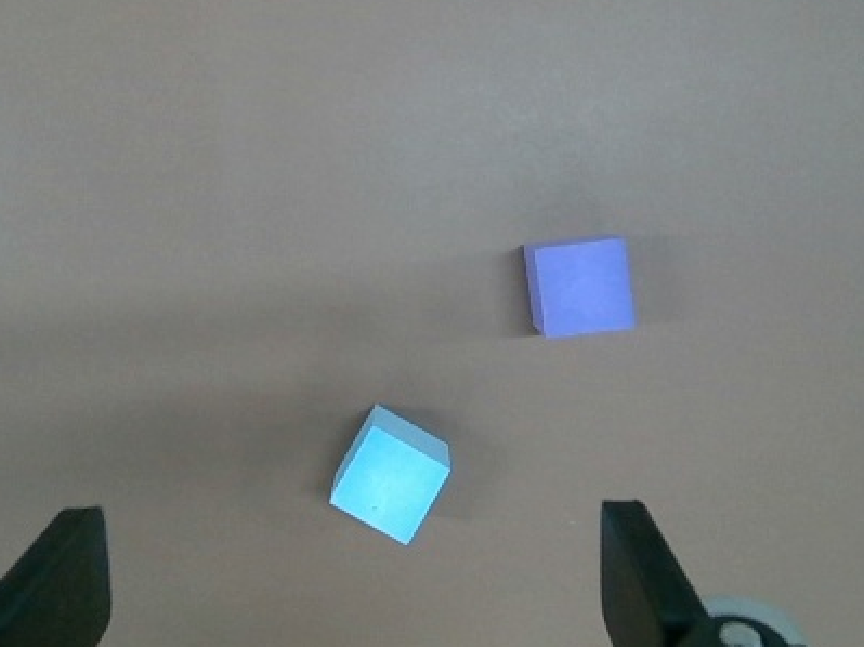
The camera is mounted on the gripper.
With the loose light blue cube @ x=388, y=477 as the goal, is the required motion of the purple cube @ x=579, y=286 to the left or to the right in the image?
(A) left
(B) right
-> (A)
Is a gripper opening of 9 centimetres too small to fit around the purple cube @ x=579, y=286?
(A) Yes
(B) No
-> (B)
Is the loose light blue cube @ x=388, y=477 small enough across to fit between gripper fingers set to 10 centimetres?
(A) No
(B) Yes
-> (B)
